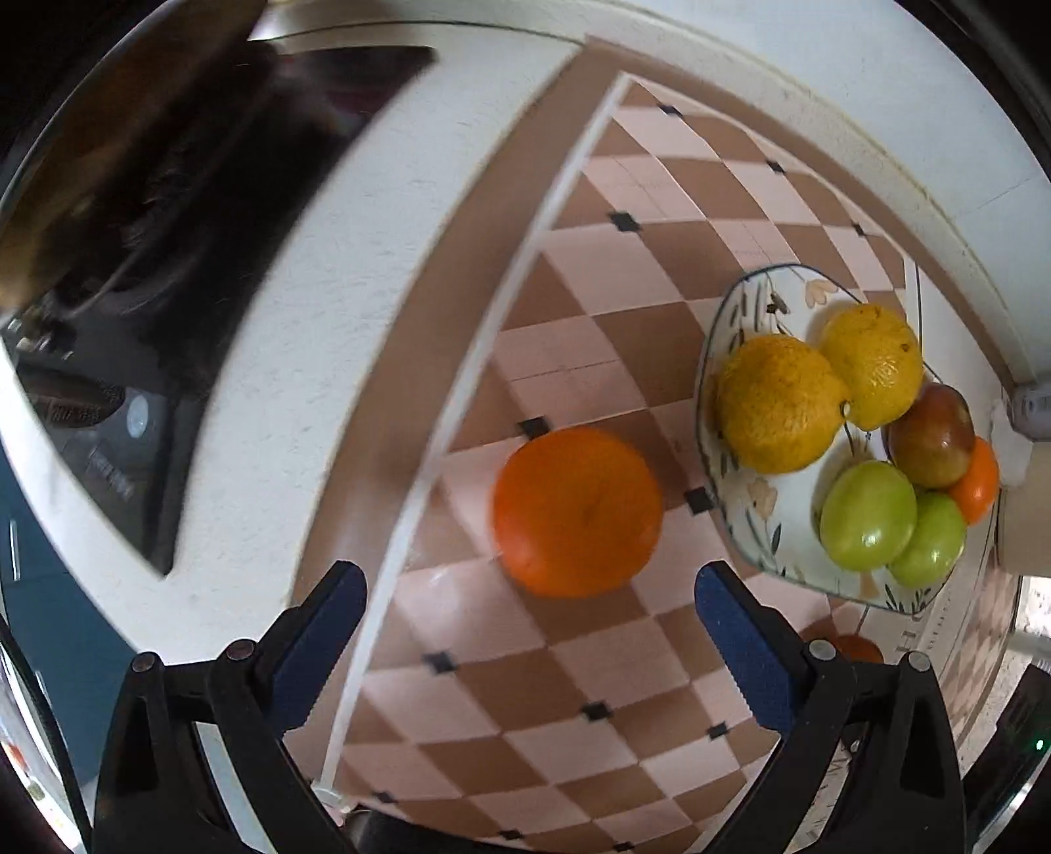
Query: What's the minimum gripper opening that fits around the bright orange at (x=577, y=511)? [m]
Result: 0.062 metres.
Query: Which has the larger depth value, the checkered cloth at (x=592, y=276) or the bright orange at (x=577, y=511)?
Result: The checkered cloth.
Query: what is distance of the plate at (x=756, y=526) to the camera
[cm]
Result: 16.0 centimetres.
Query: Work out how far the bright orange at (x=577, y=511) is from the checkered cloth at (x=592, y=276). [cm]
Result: 11.4 centimetres.
